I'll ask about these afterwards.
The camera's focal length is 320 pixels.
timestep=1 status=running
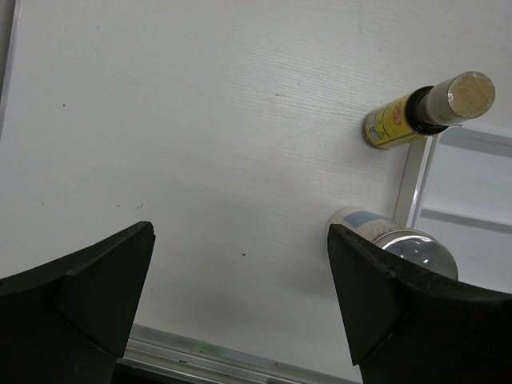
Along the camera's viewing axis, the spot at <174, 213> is thirty-six centimetres out.
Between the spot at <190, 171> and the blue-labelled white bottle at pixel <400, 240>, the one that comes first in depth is the blue-labelled white bottle at pixel <400, 240>.
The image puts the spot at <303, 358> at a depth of thirty-six centimetres.
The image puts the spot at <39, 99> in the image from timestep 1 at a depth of thirty-six centimetres.
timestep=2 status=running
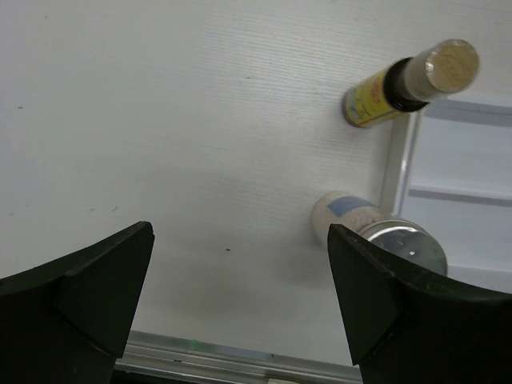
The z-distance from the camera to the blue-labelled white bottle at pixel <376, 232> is eighteen centimetres.
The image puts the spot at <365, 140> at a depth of thirty-two centimetres.
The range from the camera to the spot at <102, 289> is ten centimetres.
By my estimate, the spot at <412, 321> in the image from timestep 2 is seven centimetres from the camera.
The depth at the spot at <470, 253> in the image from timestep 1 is thirty-three centimetres.
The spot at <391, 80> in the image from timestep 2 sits twenty centimetres from the camera.
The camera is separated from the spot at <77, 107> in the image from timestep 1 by thirty-five centimetres.
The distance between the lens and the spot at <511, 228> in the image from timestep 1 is thirty-three centimetres.
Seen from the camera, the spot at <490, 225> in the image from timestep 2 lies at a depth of thirty-two centimetres.
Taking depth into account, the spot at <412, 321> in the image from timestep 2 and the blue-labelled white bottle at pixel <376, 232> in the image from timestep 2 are twelve centimetres apart.
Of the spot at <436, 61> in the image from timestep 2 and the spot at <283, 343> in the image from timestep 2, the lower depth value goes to the spot at <436, 61> in the image from timestep 2.
